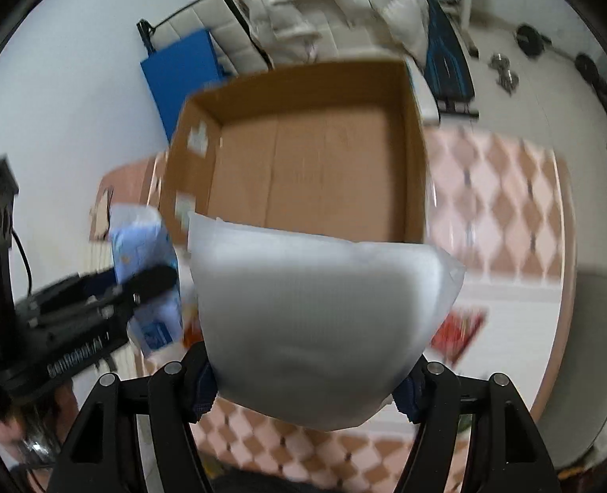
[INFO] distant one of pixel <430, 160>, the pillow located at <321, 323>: pixel <430, 160>
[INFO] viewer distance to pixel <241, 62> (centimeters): 76
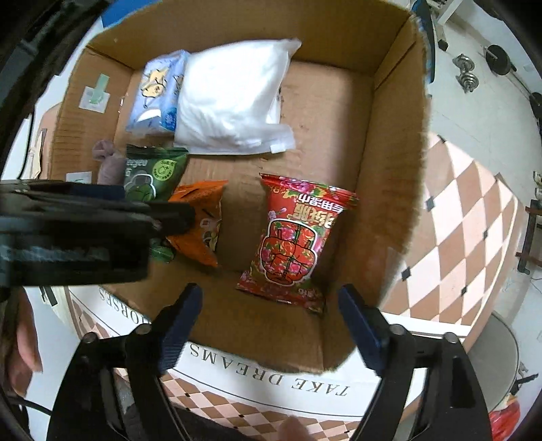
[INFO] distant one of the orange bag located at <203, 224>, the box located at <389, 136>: orange bag
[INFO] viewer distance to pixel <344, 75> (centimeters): 16
